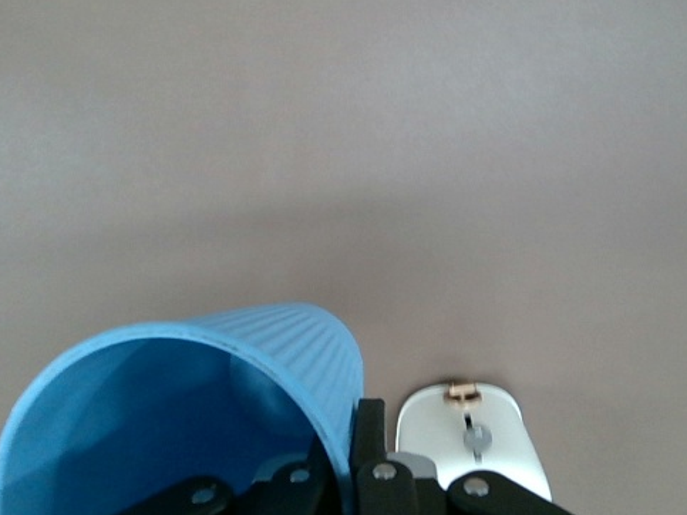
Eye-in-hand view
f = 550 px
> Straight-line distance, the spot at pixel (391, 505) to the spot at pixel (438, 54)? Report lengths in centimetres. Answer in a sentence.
Measured point to point, the spot at pixel (391, 505) and the spot at pixel (438, 54) are 48.9 centimetres apart.
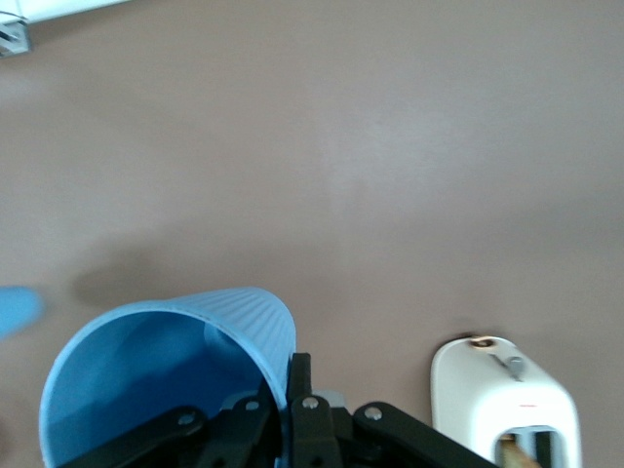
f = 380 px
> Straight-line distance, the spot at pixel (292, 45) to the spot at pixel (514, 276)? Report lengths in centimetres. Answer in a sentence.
Measured point to point, the spot at pixel (292, 45) and the spot at pixel (514, 276) are 48.8 centimetres apart.
